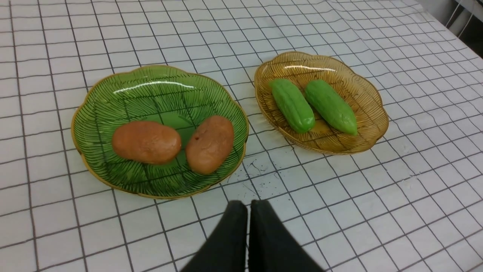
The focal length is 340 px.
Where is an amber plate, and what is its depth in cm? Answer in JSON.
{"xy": [297, 66], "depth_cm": 67.2}
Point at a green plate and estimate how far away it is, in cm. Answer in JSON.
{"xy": [166, 95], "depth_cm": 57.8}
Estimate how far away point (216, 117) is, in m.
0.50
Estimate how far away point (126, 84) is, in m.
0.54
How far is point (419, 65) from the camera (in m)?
0.82
